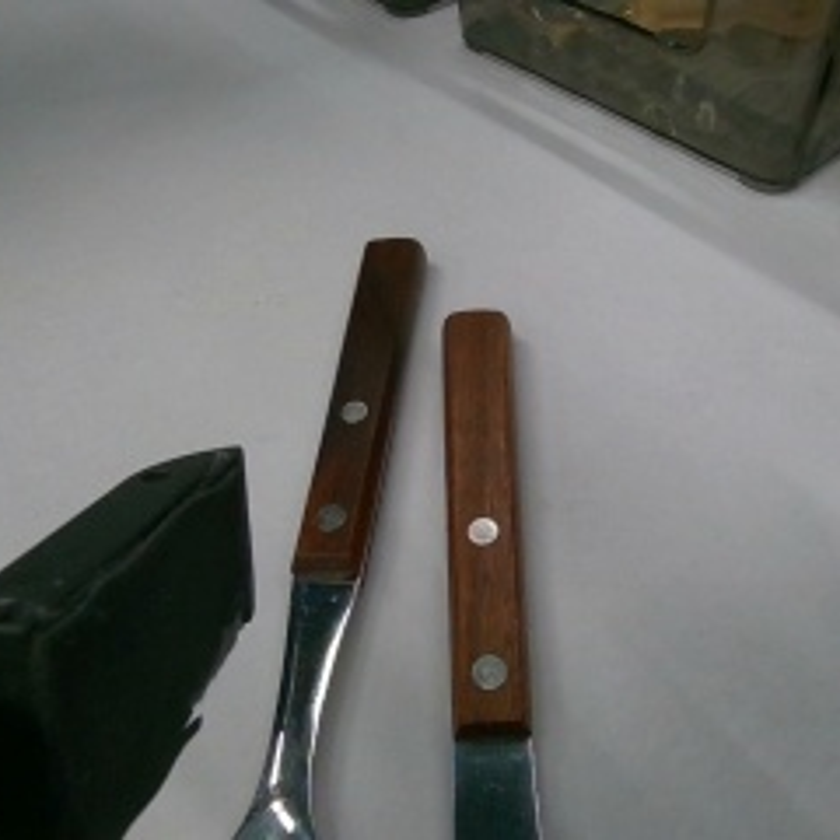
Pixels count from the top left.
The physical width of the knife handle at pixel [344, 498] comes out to 1.3 cm.
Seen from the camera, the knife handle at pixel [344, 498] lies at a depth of 15.0 cm.
